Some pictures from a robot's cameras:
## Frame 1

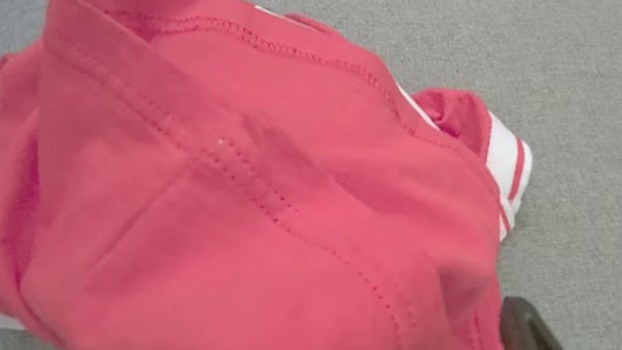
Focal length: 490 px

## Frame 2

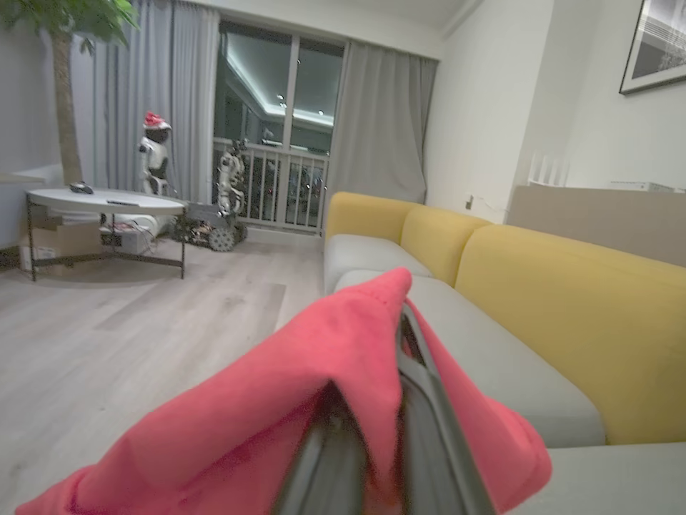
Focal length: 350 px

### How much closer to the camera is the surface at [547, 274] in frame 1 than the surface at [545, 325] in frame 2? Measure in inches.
30.3 inches.

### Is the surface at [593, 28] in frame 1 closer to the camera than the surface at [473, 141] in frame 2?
Yes.

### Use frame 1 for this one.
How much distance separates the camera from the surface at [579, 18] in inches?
15.3 inches.

